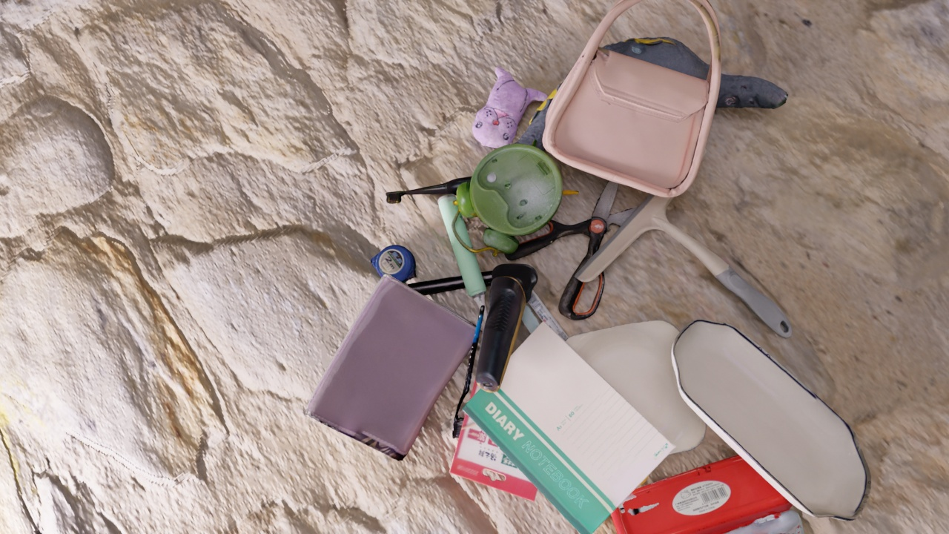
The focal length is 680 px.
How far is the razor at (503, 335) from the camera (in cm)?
83.5
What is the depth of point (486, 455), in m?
0.824
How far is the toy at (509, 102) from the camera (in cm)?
93.4
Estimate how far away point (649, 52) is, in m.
0.838
